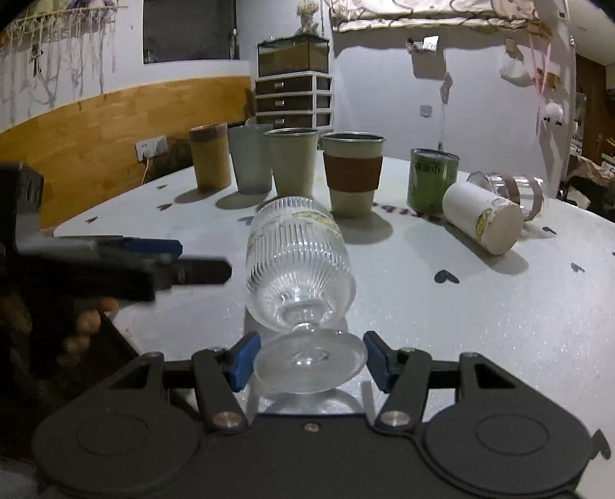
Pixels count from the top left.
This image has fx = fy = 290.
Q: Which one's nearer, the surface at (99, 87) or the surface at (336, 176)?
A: the surface at (336, 176)
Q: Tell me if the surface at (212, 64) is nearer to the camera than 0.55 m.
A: no
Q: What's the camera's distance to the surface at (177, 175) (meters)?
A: 0.640 m
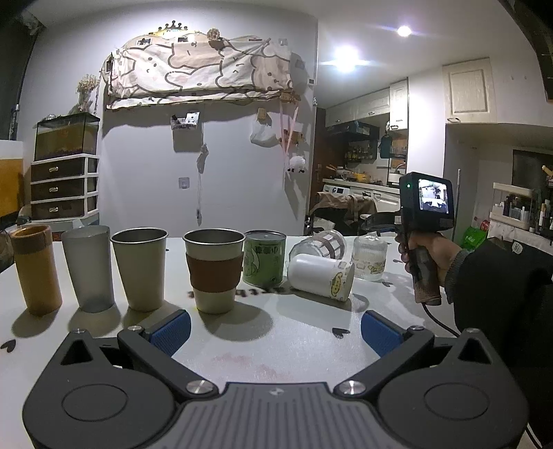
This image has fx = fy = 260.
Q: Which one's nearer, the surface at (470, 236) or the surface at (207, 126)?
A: the surface at (207, 126)
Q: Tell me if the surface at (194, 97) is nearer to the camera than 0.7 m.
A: no
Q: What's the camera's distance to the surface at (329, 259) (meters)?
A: 0.403 m
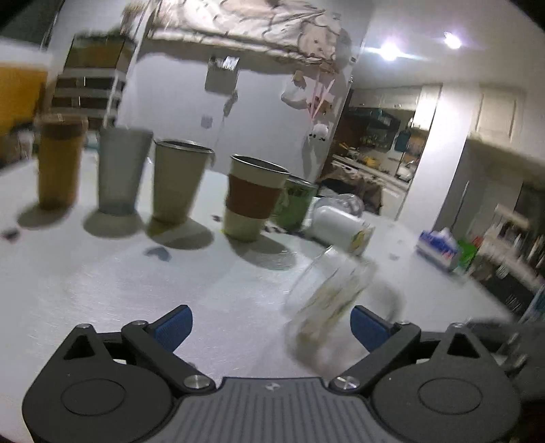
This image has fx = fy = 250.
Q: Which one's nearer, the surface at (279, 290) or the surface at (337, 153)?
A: the surface at (279, 290)
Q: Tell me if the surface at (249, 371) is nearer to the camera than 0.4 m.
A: yes
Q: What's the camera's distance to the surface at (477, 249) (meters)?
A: 1.492 m
